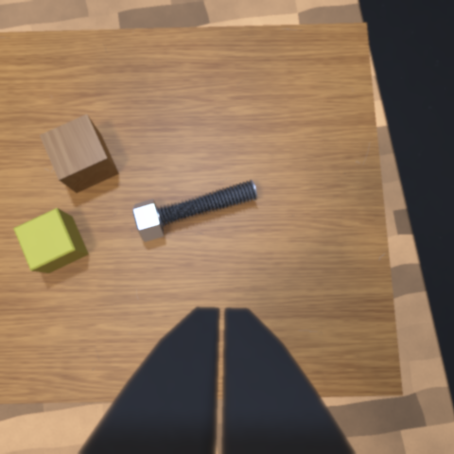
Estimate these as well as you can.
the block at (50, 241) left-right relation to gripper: Left.
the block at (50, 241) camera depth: 10.4 inches.
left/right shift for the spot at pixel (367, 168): 4.2 inches to the right.
